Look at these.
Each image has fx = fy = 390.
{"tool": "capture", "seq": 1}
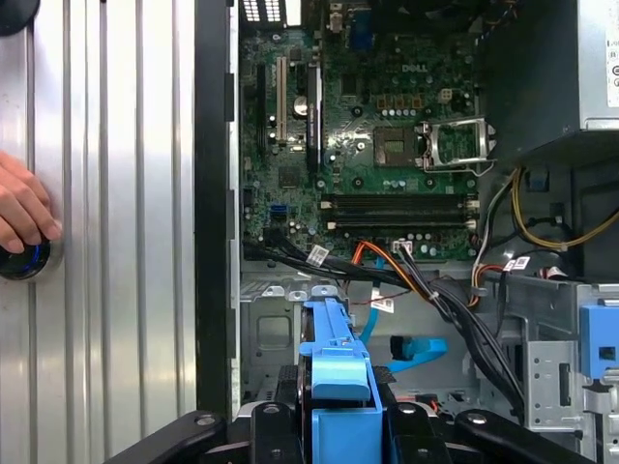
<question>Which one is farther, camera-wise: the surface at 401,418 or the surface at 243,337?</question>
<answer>the surface at 243,337</answer>
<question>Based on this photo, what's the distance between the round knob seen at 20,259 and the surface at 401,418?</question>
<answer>408 mm</answer>
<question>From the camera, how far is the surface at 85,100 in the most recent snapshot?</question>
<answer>411 mm</answer>
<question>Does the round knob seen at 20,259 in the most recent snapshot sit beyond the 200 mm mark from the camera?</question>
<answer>yes</answer>
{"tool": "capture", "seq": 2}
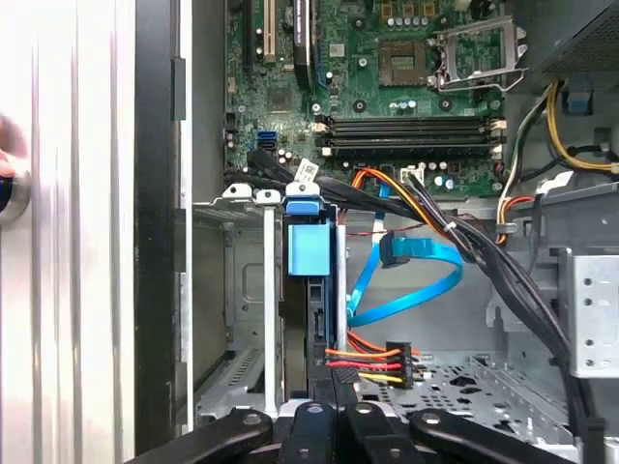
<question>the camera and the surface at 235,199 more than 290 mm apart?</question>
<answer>no</answer>
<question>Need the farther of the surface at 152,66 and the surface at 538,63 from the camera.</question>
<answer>the surface at 538,63</answer>
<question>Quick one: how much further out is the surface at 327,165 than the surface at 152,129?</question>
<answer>151 mm</answer>
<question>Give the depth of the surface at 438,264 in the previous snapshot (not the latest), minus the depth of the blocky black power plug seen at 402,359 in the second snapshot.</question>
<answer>203 mm</answer>
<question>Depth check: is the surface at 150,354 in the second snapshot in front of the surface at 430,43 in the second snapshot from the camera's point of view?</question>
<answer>yes</answer>
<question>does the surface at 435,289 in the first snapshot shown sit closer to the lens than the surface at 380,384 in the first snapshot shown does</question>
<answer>no</answer>
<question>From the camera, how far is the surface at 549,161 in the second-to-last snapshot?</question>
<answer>356 mm</answer>
